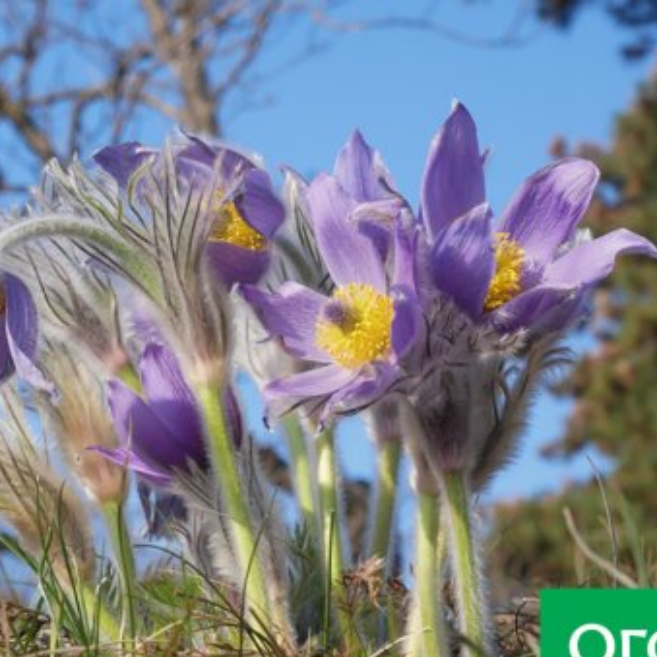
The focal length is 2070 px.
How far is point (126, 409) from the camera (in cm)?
47.9
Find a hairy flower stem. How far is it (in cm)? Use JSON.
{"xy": [243, 526], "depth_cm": 47.4}
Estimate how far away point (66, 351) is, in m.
0.51
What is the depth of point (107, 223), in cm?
47.2
